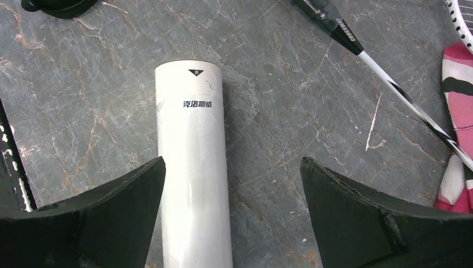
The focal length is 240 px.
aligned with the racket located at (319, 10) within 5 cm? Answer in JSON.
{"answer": false}

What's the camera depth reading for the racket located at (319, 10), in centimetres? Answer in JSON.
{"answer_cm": 28.0}

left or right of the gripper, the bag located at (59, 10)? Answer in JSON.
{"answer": "left"}

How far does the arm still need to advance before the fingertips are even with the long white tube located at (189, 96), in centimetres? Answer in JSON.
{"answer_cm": 7.7}

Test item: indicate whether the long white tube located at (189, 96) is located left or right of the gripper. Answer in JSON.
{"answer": "left"}

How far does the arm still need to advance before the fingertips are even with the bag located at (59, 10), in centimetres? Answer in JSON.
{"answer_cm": 20.0}

